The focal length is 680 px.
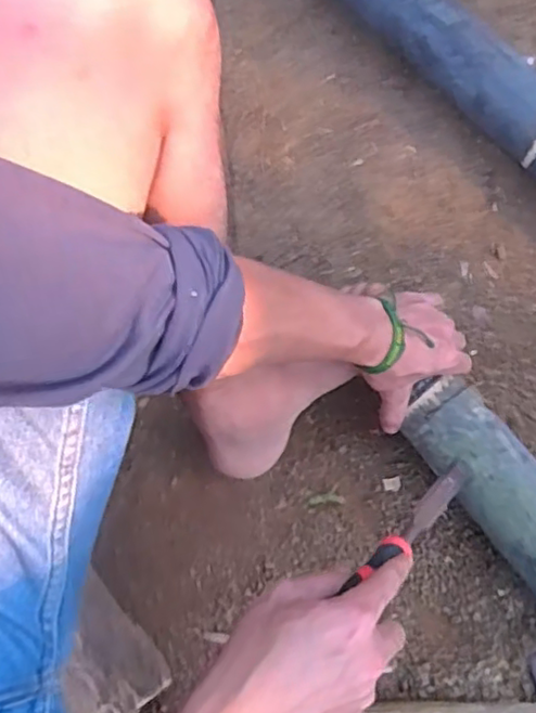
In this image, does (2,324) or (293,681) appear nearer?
(2,324)

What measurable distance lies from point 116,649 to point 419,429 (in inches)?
12.19

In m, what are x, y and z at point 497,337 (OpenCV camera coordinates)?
(0.244, -0.020, 0.687)

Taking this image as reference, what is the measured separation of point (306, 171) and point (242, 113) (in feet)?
0.327

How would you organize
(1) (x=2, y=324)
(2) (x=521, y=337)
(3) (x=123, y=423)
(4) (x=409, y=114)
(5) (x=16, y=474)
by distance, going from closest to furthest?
(1) (x=2, y=324)
(5) (x=16, y=474)
(3) (x=123, y=423)
(2) (x=521, y=337)
(4) (x=409, y=114)

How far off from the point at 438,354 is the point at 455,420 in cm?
7.1

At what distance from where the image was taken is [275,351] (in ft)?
1.455

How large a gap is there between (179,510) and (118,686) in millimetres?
168

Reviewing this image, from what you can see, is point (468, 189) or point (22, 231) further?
point (468, 189)

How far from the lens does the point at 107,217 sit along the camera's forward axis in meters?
0.332

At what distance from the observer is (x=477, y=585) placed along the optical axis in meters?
0.635

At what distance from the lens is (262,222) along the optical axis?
0.752m

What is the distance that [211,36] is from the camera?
0.373m

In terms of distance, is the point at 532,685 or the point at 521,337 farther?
the point at 521,337

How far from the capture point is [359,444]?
684 mm

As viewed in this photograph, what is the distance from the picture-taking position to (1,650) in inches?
17.31

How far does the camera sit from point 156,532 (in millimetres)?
682

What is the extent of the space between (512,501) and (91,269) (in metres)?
0.416

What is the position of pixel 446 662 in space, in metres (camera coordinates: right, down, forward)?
(0.167, 0.283, 0.619)

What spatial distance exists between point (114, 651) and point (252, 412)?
0.719 ft

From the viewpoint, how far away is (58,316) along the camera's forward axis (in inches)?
12.26

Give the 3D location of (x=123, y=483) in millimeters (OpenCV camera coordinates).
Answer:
(-137, 124, 709)

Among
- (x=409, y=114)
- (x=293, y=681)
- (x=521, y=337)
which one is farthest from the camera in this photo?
(x=409, y=114)
